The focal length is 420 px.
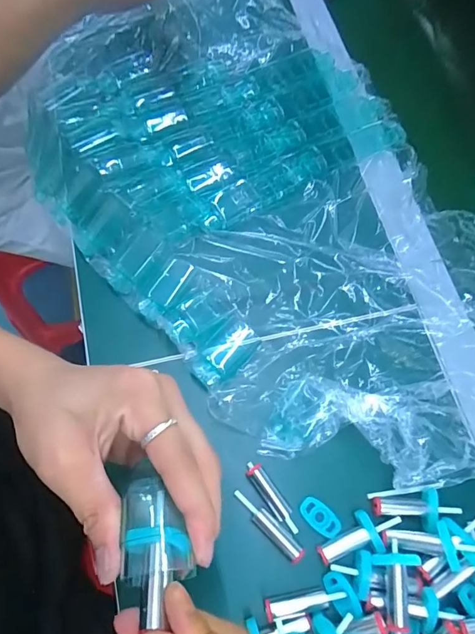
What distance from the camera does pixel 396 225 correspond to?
39.6 centimetres

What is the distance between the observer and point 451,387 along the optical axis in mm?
332

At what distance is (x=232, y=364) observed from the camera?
0.35 metres

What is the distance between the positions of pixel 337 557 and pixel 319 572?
16mm

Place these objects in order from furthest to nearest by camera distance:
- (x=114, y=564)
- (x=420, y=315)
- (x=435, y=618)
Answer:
(x=420, y=315)
(x=435, y=618)
(x=114, y=564)

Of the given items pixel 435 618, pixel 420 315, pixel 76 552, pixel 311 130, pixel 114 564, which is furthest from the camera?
pixel 311 130

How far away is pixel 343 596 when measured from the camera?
29.3 cm

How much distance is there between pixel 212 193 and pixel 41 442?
281mm

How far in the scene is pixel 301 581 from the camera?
29.9 cm

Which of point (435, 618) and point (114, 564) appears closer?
point (114, 564)

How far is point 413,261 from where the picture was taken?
1.295ft

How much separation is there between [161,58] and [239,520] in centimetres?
47.9

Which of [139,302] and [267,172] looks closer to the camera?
[139,302]

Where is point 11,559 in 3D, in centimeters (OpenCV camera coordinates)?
(-20.6, 22.0, 36.8)

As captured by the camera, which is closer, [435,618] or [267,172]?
[435,618]

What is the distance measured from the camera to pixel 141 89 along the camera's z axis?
45.6 cm

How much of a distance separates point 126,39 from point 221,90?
127 mm

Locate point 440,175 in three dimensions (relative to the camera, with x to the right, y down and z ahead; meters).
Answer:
(0.408, -0.285, 0.882)

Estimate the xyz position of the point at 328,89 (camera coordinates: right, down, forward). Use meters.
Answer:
(0.099, -0.249, 0.478)

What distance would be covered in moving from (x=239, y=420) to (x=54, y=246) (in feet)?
1.41

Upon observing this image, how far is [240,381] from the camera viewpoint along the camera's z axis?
13.32 inches

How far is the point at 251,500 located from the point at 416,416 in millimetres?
140

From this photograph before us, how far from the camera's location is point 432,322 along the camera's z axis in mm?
348
